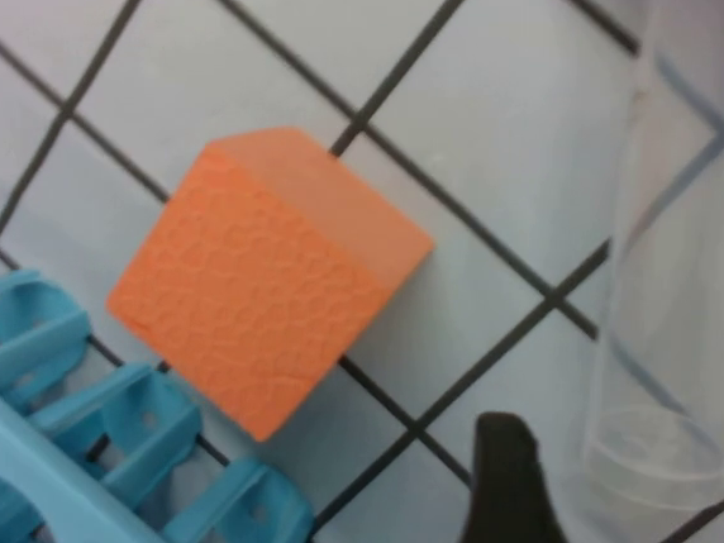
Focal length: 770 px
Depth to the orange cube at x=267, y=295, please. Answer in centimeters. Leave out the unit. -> 12.4
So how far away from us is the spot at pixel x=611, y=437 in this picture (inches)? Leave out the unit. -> 5.8
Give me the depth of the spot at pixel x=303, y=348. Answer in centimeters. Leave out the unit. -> 12.4
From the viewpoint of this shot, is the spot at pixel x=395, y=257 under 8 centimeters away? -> no
